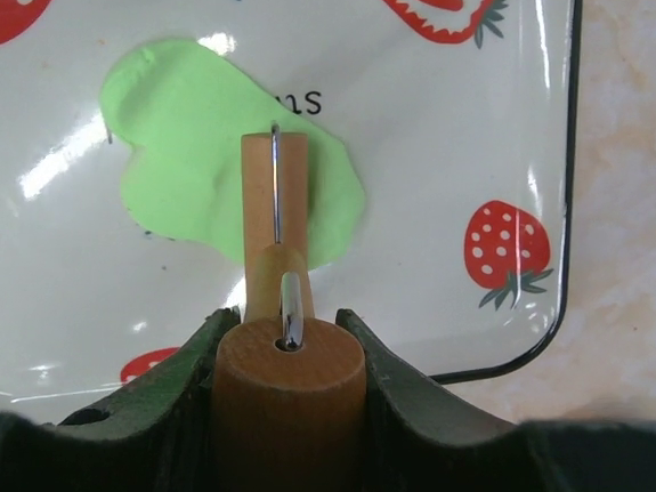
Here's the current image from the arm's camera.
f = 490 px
Which is closest to the camera between pixel [510, 419] and pixel [284, 226]?
pixel [284, 226]
Which is closest to the camera between pixel [401, 490] and pixel [354, 214]?
pixel [401, 490]
Which is closest to the camera between pixel [21, 43] and pixel [586, 217]?
pixel [21, 43]
Find the depth of pixel [9, 261]. Give it in inches.
10
I want to know how far pixel [354, 214] is from pixel [9, 261]. Give it in inches.
7
